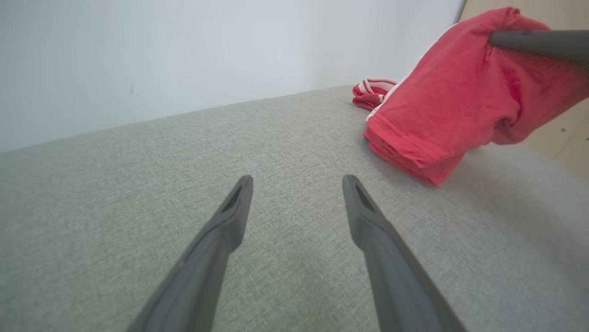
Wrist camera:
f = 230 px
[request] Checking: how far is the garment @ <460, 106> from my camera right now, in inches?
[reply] 7.5 inches.
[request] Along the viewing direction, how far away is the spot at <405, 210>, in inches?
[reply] 7.2 inches.
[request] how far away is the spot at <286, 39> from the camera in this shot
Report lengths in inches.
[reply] 21.0 inches.
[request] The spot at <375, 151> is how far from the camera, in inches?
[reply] 9.5 inches.
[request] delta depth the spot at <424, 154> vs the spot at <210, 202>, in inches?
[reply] 1.3 inches.
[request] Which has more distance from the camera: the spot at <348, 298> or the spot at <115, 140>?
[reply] The spot at <115, 140>.
